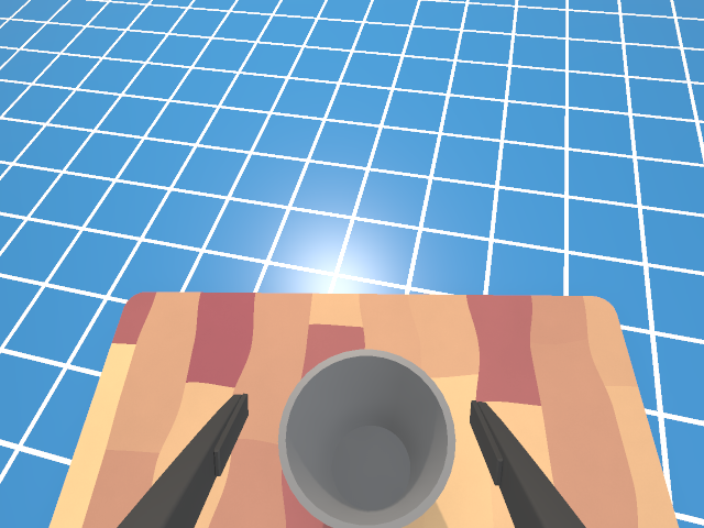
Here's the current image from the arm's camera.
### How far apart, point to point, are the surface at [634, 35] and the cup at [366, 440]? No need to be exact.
~18 inches

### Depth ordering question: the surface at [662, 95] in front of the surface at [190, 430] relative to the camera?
Nope

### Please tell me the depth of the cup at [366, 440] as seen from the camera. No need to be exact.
~10 inches

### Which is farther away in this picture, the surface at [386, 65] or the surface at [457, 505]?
The surface at [386, 65]

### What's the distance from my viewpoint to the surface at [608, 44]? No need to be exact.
~17 inches

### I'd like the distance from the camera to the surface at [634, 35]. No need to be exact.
~18 inches

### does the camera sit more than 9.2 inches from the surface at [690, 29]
Yep

